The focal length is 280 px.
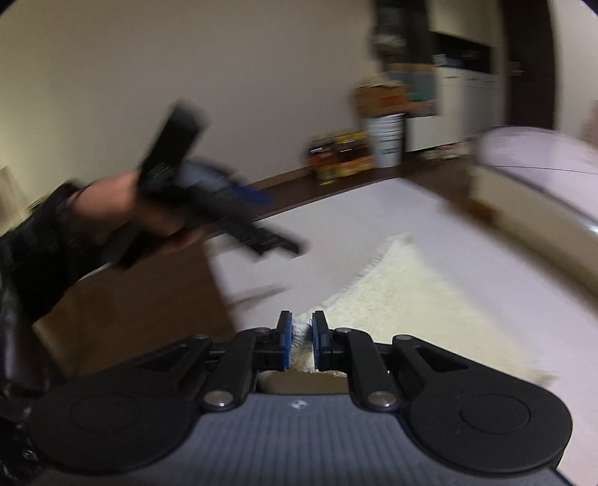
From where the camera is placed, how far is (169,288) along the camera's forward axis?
1.363 metres

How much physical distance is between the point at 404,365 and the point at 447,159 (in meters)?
2.705

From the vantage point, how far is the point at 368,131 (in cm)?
209.4

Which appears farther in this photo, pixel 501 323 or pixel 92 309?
pixel 92 309

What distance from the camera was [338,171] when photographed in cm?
204.7

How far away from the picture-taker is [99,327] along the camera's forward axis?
46.62 inches

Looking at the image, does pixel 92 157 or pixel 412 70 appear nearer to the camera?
pixel 92 157

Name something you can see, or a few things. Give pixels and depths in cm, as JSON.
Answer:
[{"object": "towel", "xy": [411, 299], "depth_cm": 29.8}]

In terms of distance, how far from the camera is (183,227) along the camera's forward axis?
0.810 ft

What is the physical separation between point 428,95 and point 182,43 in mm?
2053

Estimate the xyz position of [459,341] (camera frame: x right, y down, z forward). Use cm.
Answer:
(15.8, 8.8, 23.7)

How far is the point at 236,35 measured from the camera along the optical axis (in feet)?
4.792

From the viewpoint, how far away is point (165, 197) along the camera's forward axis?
0.212 m

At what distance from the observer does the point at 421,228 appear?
1.329 ft

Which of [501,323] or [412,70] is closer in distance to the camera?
[501,323]

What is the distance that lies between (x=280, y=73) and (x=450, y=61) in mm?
1808

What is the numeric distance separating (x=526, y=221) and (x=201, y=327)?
1180 millimetres

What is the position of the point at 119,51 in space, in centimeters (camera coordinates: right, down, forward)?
(-122.4, -136.2, 118.6)
